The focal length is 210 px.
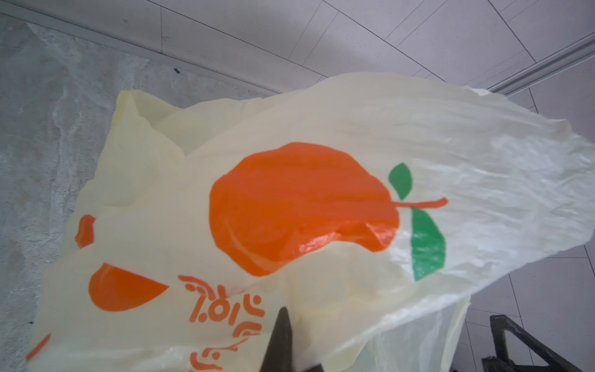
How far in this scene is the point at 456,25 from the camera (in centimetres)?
41.0

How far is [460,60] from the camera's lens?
0.49 meters

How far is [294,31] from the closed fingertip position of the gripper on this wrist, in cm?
45.4

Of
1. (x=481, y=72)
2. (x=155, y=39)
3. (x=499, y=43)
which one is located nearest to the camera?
(x=155, y=39)

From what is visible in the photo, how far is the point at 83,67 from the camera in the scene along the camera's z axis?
32.0cm

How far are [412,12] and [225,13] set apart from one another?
0.34m

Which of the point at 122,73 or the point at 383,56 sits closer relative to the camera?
the point at 122,73

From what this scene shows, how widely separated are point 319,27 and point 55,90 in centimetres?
43.5

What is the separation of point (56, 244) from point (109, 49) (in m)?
0.30

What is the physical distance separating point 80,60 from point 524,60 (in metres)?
0.93

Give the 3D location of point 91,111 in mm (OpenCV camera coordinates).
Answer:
(-302, -118, 314)

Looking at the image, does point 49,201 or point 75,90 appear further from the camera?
point 75,90

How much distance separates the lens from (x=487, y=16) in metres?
0.40

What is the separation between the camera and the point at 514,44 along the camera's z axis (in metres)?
0.46

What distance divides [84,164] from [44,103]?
94mm

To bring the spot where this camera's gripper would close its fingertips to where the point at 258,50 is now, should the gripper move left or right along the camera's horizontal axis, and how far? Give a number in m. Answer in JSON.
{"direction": "left", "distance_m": 0.064}

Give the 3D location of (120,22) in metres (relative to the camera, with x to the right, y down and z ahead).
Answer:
(-0.286, -0.270, 0.348)

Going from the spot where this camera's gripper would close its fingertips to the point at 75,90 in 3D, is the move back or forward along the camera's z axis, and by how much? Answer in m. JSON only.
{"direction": "forward", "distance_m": 0.216}

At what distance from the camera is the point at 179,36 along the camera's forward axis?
380 mm

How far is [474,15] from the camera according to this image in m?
0.40

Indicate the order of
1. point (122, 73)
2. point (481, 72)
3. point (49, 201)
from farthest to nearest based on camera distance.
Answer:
point (481, 72), point (122, 73), point (49, 201)

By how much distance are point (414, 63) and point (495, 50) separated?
7.02 inches

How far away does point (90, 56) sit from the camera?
1.076 feet

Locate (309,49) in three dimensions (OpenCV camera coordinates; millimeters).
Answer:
(40, -282, 432)

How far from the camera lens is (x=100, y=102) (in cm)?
32.2

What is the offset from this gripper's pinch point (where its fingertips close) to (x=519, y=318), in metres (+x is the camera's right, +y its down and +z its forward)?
(0.625, 0.265, 0.466)

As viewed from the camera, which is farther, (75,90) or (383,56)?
(383,56)
